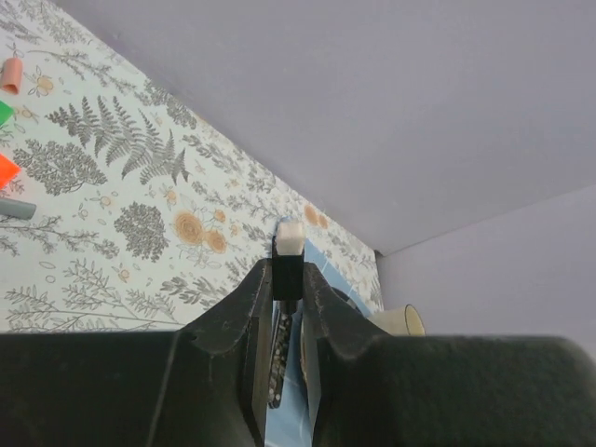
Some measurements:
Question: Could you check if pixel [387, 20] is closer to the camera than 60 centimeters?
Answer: yes

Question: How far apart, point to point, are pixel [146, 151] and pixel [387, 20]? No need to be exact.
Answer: 31 centimeters

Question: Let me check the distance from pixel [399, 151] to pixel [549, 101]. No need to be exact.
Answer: 22 centimeters

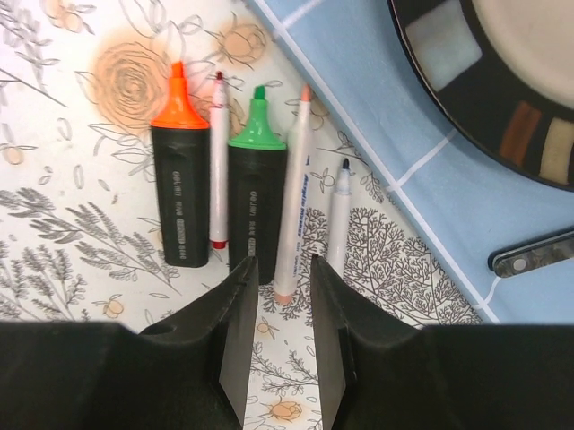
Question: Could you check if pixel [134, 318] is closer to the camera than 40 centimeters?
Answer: yes

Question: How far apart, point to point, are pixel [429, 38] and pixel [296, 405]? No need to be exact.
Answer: 22 centimeters

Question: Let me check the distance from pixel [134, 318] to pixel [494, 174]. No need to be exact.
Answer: 21 centimeters

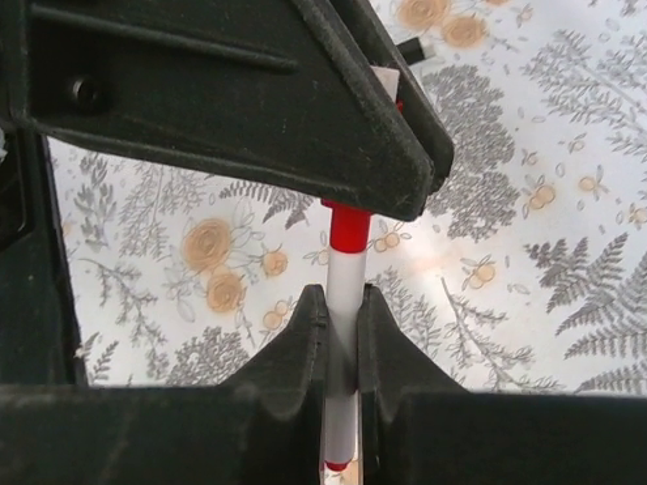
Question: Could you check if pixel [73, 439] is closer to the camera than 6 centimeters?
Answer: yes

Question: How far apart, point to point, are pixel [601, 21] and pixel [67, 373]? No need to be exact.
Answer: 44 centimeters

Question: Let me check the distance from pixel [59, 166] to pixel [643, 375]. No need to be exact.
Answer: 46 centimeters

